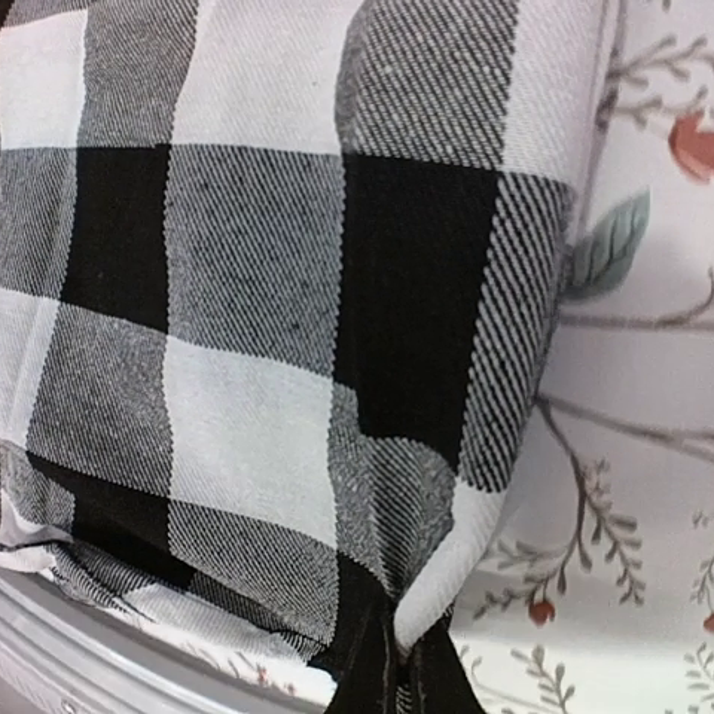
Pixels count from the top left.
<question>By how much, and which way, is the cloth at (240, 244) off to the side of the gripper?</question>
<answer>Left by 3.1 centimeters.</answer>
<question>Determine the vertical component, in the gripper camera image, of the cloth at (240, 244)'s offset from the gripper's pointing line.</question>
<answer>Up by 6.7 centimeters.</answer>
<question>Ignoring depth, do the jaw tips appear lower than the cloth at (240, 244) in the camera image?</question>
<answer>Yes.</answer>
